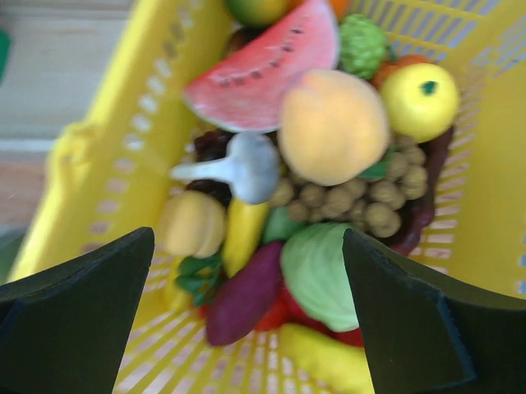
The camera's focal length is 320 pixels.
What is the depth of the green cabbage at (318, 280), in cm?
27.4
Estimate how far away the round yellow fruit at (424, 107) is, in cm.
32.0
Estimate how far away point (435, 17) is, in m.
0.350
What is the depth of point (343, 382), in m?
0.259
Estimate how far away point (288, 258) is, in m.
0.282
